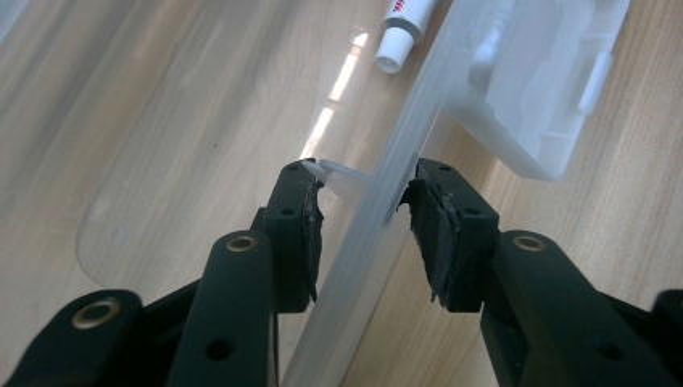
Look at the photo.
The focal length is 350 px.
Operator: What is the direct line distance between pixel (x=26, y=249) and pixel (x=414, y=328)? Report lengths in meters. Number only.
Robot: 0.235
Operator: Please determine how far apart pixel (x=380, y=274) and pixel (x=215, y=39) are. Report lengths in meters. Number only.
Robot: 0.173
Operator: What's the distance to pixel (x=380, y=274) from the camera position? Report lengths in meters. Number only.
Robot: 0.158
Operator: From where this photo was taken, how far away is pixel (x=488, y=31)? Report lengths in meters. Number only.
Robot: 0.070
Operator: what is distance of pixel (x=418, y=260) to the camera
Report lengths in meters. Number only.
Robot: 0.156
Operator: Which of the two, pixel (x=414, y=328) or pixel (x=152, y=81), is further from the camera?
Robot: pixel (x=152, y=81)
Operator: How far is pixel (x=215, y=39) from where the picture was taken? Report lengths in meters. Number only.
Robot: 0.216
Operator: depth from camera for pixel (x=26, y=249)
Report lengths in meters. Number only.
Robot: 0.213
